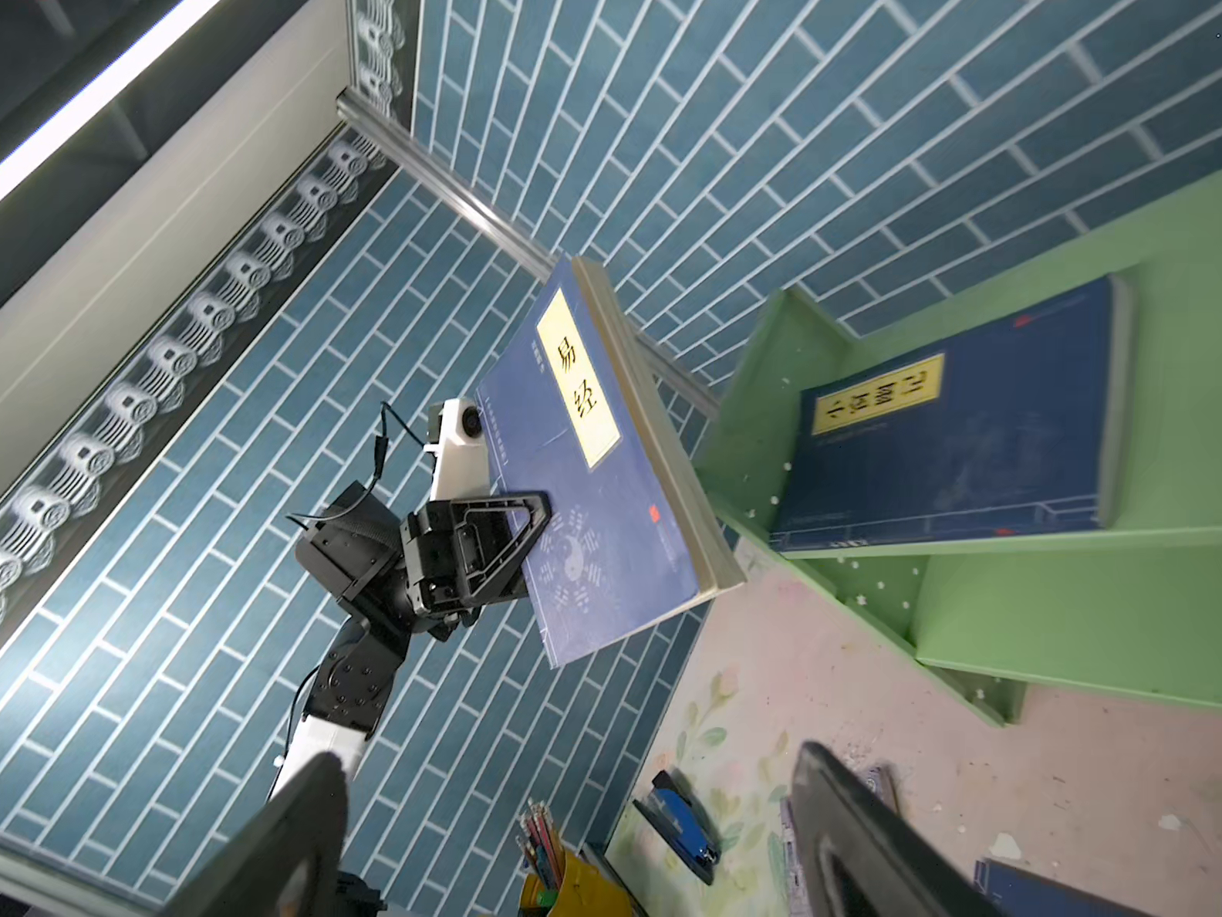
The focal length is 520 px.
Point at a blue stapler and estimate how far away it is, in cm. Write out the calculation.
Location: (667, 809)
Opposite edges: (652, 790), (715, 863)
Size in the image = √((715 − 652)² + (863 − 790)²) = 96 px
Real size ≈ 11.5 cm
Depth = focal length × real size / size in the image = 520 × 11.5 / 96 = 62.3 cm
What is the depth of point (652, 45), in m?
0.547
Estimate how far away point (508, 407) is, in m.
0.327
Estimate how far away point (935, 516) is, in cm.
27.6
